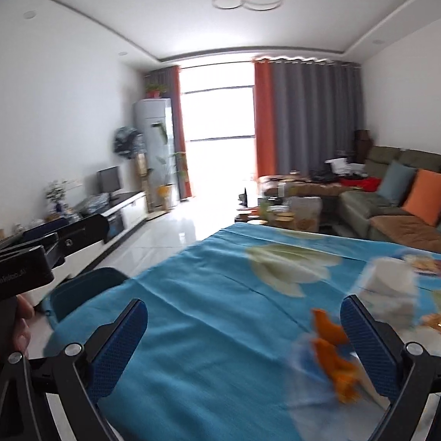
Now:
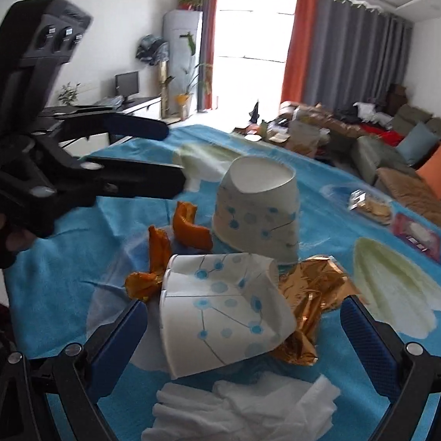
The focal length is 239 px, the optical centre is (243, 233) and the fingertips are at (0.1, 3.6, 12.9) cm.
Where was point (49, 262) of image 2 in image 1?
[208, 406]
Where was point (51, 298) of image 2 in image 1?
out of view
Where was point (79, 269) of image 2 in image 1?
[253, 402]
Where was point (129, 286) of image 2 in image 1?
[342, 393]
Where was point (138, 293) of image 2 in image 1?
[349, 395]
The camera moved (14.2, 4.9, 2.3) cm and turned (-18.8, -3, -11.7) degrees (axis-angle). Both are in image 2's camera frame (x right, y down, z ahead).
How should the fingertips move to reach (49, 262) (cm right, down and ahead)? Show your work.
Match in image 1: (208, 406)
Lens distortion: too large to triangulate
Depth by eye ≈ 17.2 cm
Right of the camera ≈ -18.5 cm
Down from the camera ≈ 2.7 cm
Offset = (right, down, depth) − fingertips = (-18.5, 2.7, 17.2) − (0.1, 3.6, 12.9) = (-18.6, -0.9, 4.3) cm
Would closing now pinch that exact spot? no
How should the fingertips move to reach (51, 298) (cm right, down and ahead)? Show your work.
Match in image 1: out of view, so can't triangulate
Depth by eye ≈ 14.7 cm
Right of the camera ≈ -16.1 cm
Down from the camera ≈ 5.4 cm
Offset = (right, down, depth) − fingertips = (-16.1, 5.4, 14.7) − (0.1, 3.6, 12.9) = (-16.2, 1.8, 1.8) cm
Would closing now pinch that exact spot? no
